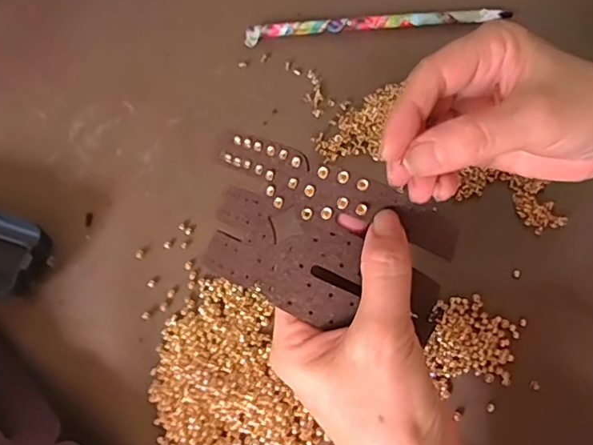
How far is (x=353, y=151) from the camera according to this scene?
365mm

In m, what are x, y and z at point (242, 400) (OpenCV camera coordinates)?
(-0.030, 0.101, 0.298)

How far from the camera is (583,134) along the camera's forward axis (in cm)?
21.7

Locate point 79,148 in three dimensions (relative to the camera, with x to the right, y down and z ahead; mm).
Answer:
(-157, -54, 401)

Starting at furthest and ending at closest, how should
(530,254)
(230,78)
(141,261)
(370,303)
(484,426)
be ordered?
(230,78) > (141,261) > (530,254) > (484,426) > (370,303)

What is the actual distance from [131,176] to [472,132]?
256 millimetres

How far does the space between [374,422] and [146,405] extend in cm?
16.3

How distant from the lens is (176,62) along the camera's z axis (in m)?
0.432

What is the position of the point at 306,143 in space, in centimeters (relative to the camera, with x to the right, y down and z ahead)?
(0.8, -5.5, 37.4)

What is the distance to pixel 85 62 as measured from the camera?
1.424 feet

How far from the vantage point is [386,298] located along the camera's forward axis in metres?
0.206

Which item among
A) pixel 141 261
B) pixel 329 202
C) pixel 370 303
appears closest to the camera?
pixel 370 303

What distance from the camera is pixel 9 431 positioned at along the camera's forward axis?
0.286 m

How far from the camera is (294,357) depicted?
0.222m

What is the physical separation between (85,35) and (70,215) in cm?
16.1

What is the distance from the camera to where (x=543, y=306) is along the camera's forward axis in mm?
300

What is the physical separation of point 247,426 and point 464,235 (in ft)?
0.572

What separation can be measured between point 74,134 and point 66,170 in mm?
31

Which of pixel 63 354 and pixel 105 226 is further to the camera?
pixel 105 226

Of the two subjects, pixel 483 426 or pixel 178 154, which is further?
pixel 178 154

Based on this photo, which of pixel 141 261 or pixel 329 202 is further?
pixel 141 261

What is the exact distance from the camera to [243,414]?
0.297 metres
